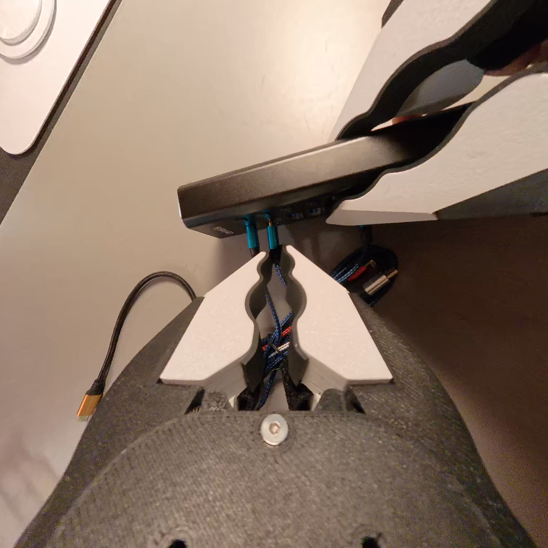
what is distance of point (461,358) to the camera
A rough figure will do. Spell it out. fourteen centimetres
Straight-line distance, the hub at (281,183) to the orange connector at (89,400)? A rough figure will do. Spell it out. twenty-four centimetres
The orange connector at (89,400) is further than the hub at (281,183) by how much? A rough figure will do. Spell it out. nine centimetres
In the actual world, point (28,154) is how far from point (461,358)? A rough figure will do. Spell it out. forty centimetres
